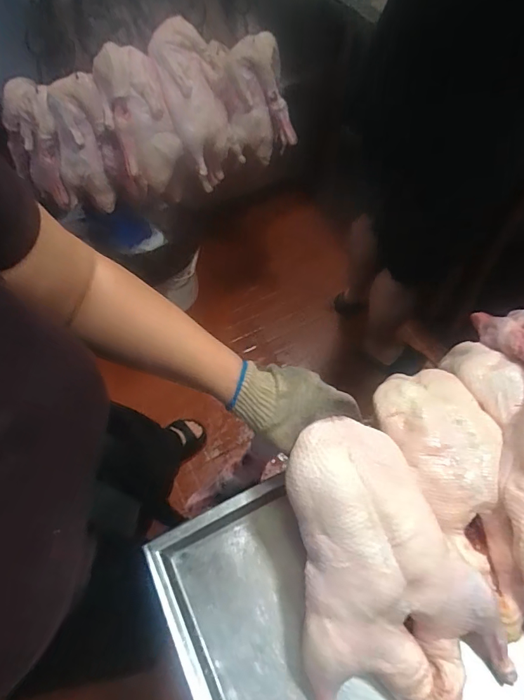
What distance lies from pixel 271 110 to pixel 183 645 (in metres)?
1.356

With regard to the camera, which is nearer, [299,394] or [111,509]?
[111,509]

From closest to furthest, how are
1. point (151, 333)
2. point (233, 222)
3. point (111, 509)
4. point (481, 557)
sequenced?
point (111, 509) < point (151, 333) < point (481, 557) < point (233, 222)

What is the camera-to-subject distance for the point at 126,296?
443mm

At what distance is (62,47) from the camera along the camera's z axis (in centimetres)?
115.3

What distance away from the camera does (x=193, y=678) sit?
478 mm

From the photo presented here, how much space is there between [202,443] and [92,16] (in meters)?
1.180

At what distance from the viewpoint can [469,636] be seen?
0.482 meters

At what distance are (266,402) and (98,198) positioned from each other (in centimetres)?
98.1

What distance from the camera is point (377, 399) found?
585 mm

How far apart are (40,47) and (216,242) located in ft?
2.840

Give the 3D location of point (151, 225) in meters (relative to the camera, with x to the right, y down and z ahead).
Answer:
(-0.353, -0.400, 1.432)

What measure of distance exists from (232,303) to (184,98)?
0.867 metres

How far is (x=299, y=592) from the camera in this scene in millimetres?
538

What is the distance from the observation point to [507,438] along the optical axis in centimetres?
52.8

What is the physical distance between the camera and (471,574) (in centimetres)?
46.1

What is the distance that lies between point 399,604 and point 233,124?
131.0 cm

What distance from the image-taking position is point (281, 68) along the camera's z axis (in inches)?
57.36

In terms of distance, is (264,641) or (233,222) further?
(233,222)

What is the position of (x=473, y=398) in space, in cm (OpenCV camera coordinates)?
(27.3, 6.3, 57.6)

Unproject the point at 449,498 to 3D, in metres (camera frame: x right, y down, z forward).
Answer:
(0.213, 0.169, 0.507)

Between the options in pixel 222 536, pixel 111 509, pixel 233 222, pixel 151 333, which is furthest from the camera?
pixel 233 222

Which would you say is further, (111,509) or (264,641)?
(264,641)
